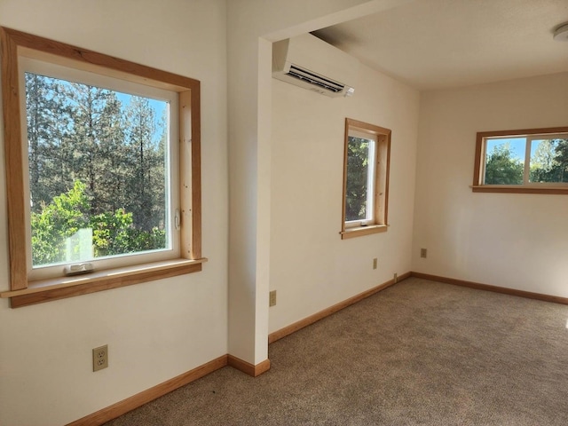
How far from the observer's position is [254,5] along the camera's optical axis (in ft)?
6.91

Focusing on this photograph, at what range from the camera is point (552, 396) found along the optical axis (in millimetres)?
2172

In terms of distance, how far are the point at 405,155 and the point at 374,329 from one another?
2.38 m

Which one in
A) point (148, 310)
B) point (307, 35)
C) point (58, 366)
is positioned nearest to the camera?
point (58, 366)

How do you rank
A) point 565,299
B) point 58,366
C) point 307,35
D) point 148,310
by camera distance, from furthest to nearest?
point 565,299
point 307,35
point 148,310
point 58,366

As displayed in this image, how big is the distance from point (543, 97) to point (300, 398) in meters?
4.07

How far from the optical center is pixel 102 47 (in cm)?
172

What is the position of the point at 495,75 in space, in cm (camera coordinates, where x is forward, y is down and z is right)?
(391, -153, 236)

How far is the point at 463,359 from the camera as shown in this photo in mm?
2590

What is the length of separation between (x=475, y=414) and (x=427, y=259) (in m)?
2.96

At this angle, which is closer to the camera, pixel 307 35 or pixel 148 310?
pixel 148 310

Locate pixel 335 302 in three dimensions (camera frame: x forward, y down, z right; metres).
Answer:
(3.51, 0.89, 0.52)

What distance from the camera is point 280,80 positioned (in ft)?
8.84

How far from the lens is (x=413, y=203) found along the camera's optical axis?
482cm

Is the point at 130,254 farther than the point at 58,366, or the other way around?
the point at 130,254

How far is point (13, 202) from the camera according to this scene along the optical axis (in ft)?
4.88

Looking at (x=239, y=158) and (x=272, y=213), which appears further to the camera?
(x=272, y=213)

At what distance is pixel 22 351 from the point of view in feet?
5.09

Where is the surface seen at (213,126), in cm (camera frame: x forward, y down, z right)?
(224, -55, -45)

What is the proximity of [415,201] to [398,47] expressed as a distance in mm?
2328

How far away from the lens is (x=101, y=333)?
1.80 meters

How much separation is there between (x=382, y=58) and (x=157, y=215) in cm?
258

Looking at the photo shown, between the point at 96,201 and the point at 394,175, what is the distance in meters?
3.40
